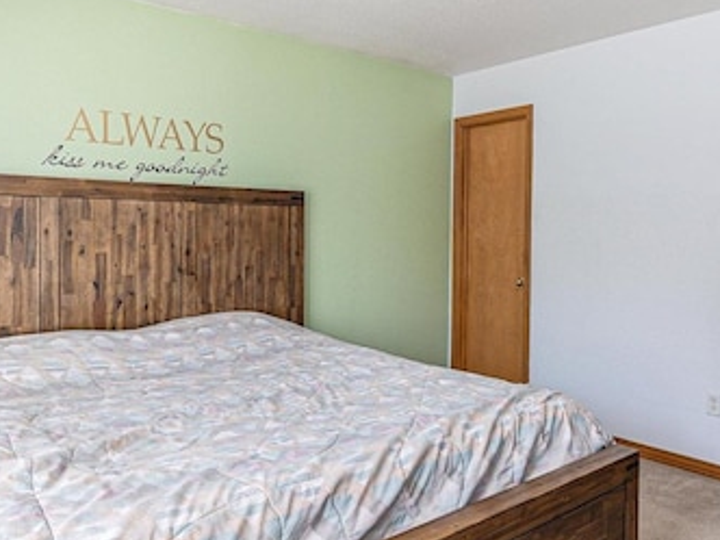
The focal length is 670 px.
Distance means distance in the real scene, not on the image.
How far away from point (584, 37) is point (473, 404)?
2.51 metres

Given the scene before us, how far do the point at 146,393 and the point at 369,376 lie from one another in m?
0.75

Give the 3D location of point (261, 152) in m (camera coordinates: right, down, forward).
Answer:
(-0.51, -0.62, 3.65)

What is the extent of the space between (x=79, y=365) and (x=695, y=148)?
2919mm

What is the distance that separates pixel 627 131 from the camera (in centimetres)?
351

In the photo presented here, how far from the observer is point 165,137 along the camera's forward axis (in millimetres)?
3332

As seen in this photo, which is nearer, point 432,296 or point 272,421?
point 272,421

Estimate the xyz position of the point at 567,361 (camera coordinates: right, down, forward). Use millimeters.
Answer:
(1231, 539, 3864)

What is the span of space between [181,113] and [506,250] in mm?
2094

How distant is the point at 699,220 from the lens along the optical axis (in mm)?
3193

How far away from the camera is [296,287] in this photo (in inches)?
146

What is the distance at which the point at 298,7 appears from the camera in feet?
10.7

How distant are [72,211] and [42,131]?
0.35m

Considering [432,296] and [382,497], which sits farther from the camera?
[432,296]

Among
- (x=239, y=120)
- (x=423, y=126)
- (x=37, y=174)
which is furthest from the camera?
(x=423, y=126)

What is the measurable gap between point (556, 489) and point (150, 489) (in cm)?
105

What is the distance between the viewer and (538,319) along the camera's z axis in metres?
4.02

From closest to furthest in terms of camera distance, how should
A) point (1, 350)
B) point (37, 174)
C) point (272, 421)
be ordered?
point (272, 421) < point (1, 350) < point (37, 174)

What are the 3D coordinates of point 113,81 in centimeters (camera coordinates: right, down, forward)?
(-110, -85, 319)

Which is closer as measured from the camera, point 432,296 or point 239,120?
point 239,120

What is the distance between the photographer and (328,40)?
3773 mm

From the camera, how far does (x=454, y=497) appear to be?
1.67m

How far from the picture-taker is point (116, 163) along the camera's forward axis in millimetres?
3199
